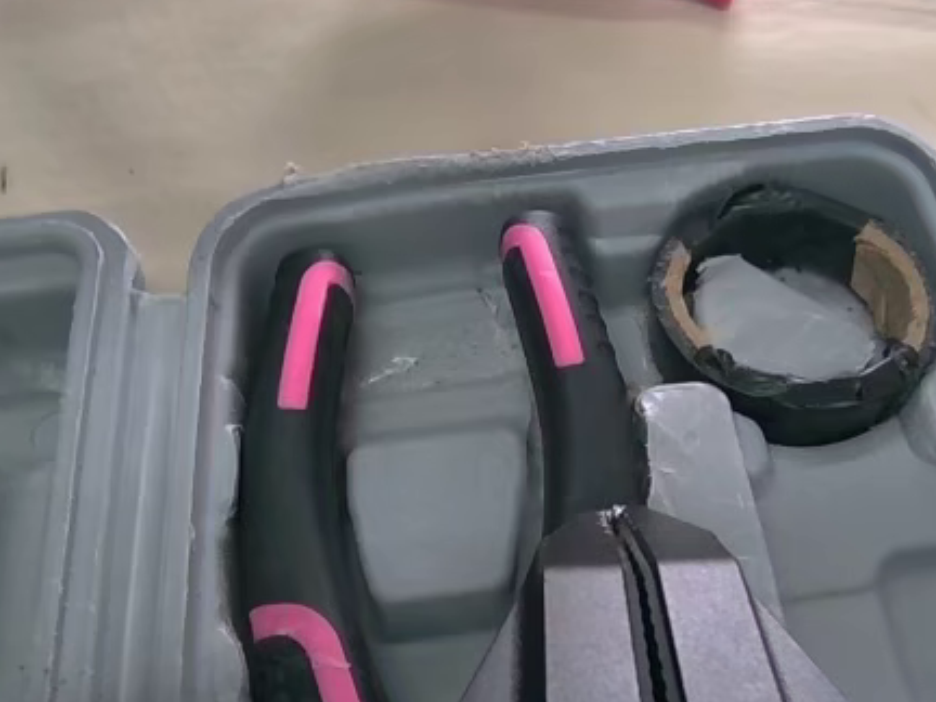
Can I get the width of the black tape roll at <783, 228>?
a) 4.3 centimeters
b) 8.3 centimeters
a
